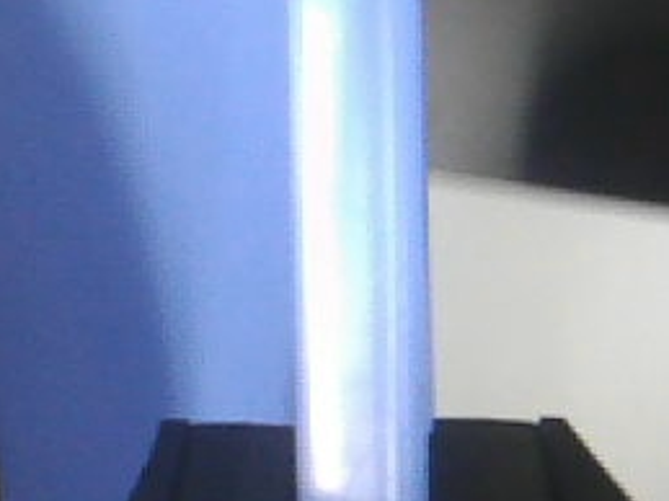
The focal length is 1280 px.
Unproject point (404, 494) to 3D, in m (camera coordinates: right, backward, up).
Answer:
(0.005, -0.097, -0.018)

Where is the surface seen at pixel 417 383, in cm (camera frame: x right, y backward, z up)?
(0.7, -10.1, -1.0)

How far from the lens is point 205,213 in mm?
171

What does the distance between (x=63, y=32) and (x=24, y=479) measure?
0.07 meters

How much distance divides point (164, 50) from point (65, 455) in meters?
0.07

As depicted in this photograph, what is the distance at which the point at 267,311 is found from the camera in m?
0.16

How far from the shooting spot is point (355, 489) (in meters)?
0.10

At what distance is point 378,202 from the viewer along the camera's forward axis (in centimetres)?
10.3

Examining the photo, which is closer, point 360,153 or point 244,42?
point 360,153

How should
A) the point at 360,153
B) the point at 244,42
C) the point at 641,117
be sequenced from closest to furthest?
the point at 360,153
the point at 244,42
the point at 641,117

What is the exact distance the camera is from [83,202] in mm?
188

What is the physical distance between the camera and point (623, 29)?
368 mm

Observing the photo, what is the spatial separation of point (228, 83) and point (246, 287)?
2.7 centimetres

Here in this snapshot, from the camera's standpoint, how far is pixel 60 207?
0.19 metres

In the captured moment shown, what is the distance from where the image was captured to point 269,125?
158mm

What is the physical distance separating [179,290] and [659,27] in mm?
228

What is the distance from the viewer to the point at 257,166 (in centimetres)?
16.1

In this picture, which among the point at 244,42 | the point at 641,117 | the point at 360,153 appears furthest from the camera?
the point at 641,117

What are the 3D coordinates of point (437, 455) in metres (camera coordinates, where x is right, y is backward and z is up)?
(0.008, -0.101, -0.016)

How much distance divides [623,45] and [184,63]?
0.751ft

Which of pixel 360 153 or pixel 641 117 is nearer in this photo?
pixel 360 153

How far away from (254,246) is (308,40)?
0.06 meters
